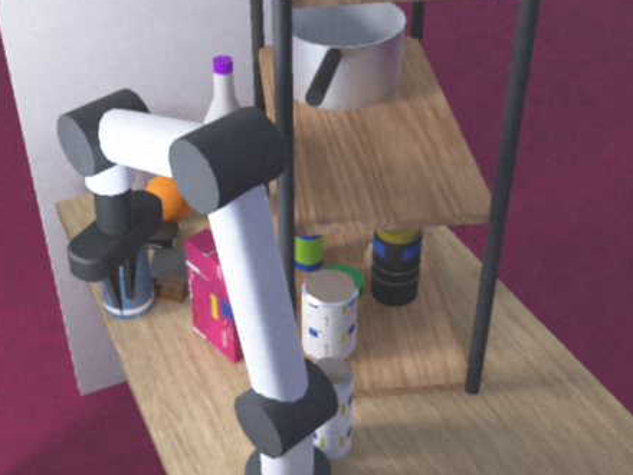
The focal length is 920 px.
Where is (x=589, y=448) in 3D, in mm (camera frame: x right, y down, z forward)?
(336, 260, 1184)

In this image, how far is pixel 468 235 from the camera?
102.08 inches

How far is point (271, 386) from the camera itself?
98.6cm

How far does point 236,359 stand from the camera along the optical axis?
1280 mm

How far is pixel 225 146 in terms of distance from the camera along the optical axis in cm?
85.3

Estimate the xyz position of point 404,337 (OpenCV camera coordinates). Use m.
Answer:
(0.122, 0.139, 1.308)

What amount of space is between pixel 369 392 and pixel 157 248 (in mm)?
444

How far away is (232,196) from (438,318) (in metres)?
0.555

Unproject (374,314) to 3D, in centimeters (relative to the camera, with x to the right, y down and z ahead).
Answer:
(8.3, 11.0, 134.4)

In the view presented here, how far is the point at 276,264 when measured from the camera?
0.935m

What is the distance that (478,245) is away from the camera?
2.559m

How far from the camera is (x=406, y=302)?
134.8 cm

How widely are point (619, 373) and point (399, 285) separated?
107.8 cm

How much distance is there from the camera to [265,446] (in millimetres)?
1019

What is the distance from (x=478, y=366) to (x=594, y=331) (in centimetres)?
118.7

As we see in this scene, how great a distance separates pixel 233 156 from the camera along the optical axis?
85.5 centimetres
